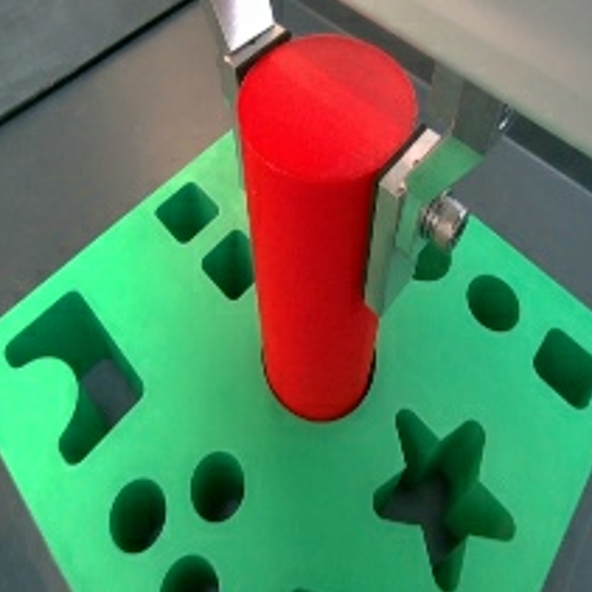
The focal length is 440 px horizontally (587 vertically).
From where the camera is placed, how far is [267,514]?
168 mm

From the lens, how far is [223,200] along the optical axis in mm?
241

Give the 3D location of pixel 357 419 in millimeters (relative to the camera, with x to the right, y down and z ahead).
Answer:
(26, 40, 187)

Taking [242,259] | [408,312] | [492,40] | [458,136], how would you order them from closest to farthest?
[492,40] → [458,136] → [408,312] → [242,259]

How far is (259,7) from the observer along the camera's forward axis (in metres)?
0.131

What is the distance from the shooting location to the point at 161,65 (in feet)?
1.196

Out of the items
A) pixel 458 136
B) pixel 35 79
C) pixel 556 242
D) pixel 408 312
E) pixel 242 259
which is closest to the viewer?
pixel 458 136

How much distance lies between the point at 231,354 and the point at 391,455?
0.077m

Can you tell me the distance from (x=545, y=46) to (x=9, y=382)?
0.698 feet

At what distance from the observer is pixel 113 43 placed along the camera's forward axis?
1.204 ft

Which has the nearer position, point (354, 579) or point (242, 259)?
point (354, 579)

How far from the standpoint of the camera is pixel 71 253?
10.94 inches

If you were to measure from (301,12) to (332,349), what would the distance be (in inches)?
12.97

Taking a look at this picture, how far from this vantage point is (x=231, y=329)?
0.205 meters

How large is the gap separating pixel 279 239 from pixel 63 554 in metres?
0.123

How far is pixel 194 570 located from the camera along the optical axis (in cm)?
17.5

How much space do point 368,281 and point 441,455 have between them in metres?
0.108

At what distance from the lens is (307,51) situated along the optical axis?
0.419ft

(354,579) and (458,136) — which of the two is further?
(354,579)

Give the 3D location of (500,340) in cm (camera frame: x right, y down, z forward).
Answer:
(9.7, 1.6, 20.6)

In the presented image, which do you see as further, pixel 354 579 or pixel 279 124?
pixel 354 579

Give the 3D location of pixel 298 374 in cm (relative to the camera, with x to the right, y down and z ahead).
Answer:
(0.1, 2.2, 16.1)

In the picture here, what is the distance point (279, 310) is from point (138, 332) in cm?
9.0
